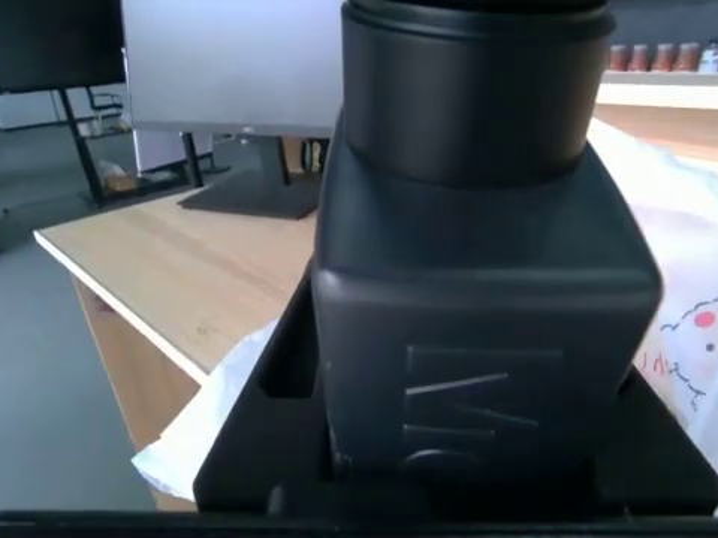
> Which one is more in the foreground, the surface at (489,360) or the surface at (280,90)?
the surface at (489,360)
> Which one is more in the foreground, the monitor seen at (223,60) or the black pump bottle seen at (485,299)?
the black pump bottle
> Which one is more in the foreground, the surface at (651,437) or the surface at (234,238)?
the surface at (651,437)
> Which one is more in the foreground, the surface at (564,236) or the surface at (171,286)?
the surface at (564,236)
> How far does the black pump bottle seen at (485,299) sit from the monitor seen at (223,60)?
about 766 mm
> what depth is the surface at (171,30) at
about 763 mm
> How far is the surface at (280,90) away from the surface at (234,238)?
about 214 mm
